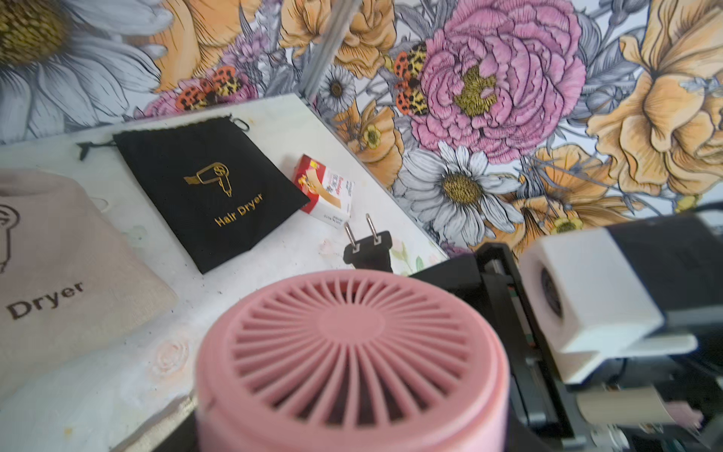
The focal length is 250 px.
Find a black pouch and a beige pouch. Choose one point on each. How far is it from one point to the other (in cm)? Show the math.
Black pouch: pixel (219, 192), depth: about 44.2 cm
Beige pouch: pixel (79, 289), depth: about 24.6 cm
Gap in the image plane: about 11.3 cm
Depth gap = 44.2 - 24.6 = 19.6 cm
Straight-line distance = sqrt(gap in the image plane^2 + depth gap^2) = sqrt(11.3^2 + 19.6^2) = 22.6 cm
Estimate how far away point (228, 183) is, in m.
0.458
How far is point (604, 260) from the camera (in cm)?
8.3
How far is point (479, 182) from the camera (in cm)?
68.0
